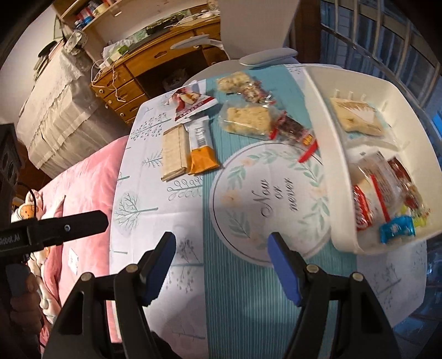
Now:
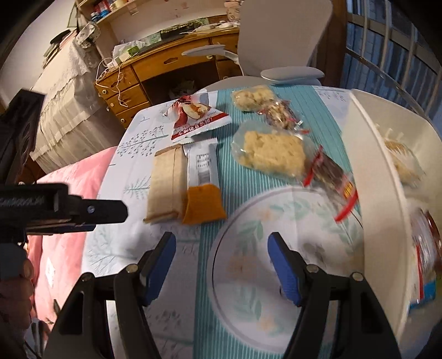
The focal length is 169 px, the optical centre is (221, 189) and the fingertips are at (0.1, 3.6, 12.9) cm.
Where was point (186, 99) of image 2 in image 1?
[181, 91]
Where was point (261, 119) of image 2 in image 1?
[240, 98]
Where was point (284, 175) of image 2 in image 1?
[257, 135]
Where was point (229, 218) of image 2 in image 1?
[221, 166]
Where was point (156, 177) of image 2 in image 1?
[167, 148]
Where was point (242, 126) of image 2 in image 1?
[225, 104]
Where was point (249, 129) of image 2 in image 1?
[230, 106]
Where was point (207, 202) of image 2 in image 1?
[205, 158]
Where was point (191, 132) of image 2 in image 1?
[188, 113]
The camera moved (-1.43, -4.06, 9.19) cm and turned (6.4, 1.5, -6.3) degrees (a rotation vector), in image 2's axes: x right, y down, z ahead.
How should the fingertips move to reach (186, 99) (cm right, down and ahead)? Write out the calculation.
In image 1: (181, 91)
Lens distortion: too large to triangulate
Estimated depth ≈ 24.5 cm
Right of the camera ≈ -5.8 cm
Down from the camera ≈ -14.8 cm
Offset = (right, down, depth) - fingertips = (-5.8, -14.8, 24.5) - (0.1, 3.6, 12.9) = (-5.9, -18.4, 11.6) cm
Between the fingers? no
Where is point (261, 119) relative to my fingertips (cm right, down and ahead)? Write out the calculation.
In image 1: (240, 98)
Lens distortion: too large to triangulate
Estimated depth ≈ 27.5 cm
Right of the camera ≈ 7.0 cm
Down from the camera ≈ -12.4 cm
Offset = (right, down, depth) - fingertips = (7.0, -12.4, 27.5) - (0.1, 3.6, 12.9) = (6.9, -16.0, 14.6) cm
Between the fingers? no
